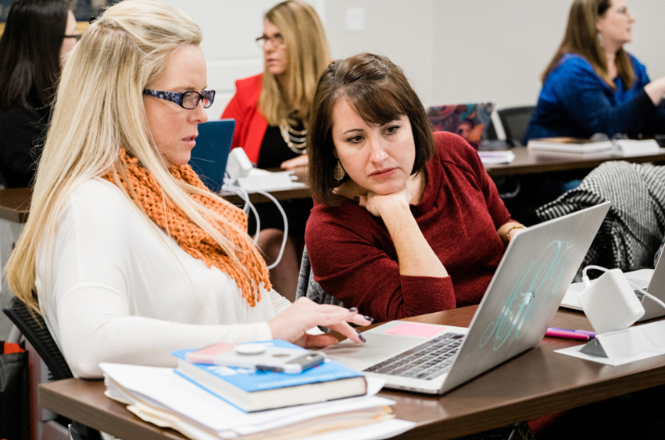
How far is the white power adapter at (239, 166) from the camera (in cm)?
476.4
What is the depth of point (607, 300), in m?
2.474
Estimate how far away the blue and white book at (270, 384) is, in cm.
213.3
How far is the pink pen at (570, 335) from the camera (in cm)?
252.4
